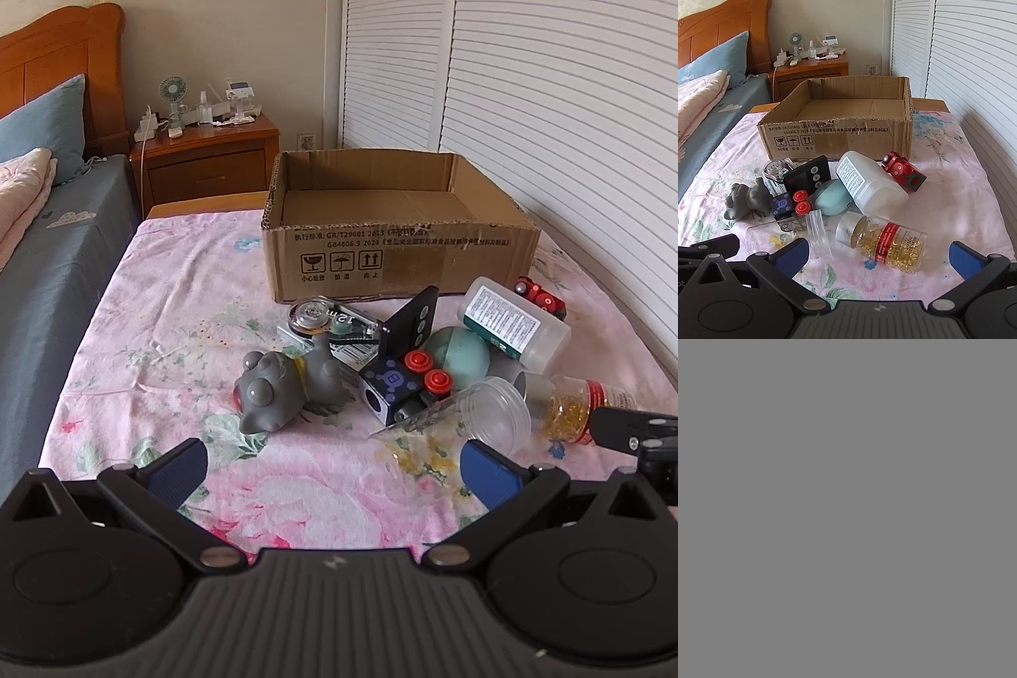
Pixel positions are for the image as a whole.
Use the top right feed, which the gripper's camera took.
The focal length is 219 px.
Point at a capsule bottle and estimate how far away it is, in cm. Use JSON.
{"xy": [887, 239], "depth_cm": 20.9}
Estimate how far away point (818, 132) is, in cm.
31.7
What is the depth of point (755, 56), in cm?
102.7
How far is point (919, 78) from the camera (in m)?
0.95
